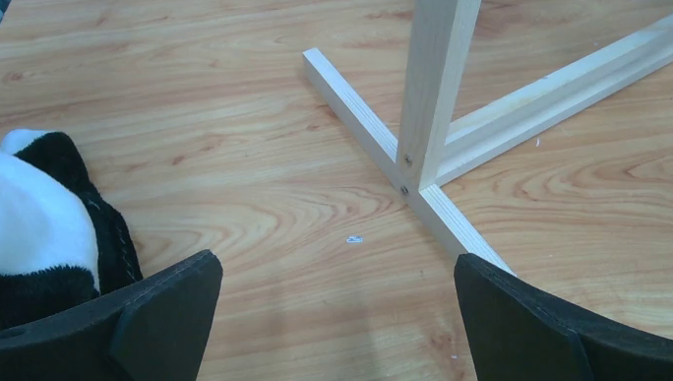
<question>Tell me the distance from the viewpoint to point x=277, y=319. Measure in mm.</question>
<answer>Estimated at 227 mm.</answer>
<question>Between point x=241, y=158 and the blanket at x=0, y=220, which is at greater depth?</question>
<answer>Probably point x=241, y=158.</answer>
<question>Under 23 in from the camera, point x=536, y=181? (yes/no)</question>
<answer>yes</answer>
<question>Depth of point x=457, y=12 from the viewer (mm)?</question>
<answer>Its depth is about 154 mm.</answer>
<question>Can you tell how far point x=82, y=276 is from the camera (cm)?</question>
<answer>Close to 16.6 cm.</answer>
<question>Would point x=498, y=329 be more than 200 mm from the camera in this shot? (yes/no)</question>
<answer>no</answer>
